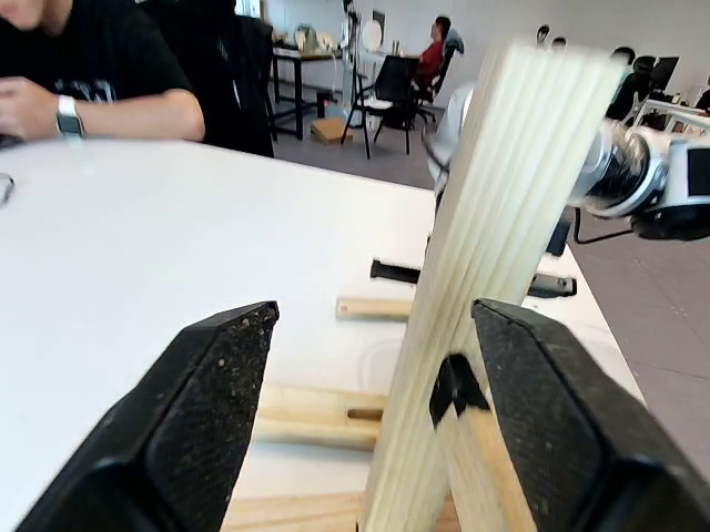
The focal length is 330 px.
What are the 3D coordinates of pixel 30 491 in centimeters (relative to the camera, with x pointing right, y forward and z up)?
(-21.2, 20.8, -13.0)

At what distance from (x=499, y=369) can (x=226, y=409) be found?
6.2 cm

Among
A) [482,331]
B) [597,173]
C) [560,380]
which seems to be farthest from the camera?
[597,173]

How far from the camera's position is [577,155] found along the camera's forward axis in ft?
0.355

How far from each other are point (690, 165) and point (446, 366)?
0.290 m

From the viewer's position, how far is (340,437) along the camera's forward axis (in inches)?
9.23

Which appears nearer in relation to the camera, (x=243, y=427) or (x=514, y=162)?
(x=243, y=427)

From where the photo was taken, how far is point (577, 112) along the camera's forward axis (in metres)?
0.104

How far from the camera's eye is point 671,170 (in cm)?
26.6

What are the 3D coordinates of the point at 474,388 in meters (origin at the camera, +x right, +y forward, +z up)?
(0.036, 0.111, -0.033)

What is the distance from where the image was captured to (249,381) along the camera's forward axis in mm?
82

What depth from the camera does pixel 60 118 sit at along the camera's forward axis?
61.4 centimetres

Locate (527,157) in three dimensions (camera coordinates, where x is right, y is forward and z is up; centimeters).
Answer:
(5.2, 10.8, 4.2)

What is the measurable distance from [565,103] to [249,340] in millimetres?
116

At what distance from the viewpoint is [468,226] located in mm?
109

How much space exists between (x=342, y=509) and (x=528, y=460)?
0.168 metres

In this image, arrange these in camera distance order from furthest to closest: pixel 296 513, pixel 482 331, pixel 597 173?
pixel 597 173
pixel 296 513
pixel 482 331

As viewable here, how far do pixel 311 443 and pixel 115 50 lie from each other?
0.880 m

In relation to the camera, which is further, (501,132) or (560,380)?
(501,132)

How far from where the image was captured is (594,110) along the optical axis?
10.5 centimetres

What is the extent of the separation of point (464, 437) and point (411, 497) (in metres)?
0.082

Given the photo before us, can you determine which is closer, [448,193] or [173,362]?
[173,362]

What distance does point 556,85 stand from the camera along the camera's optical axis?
4.03 inches
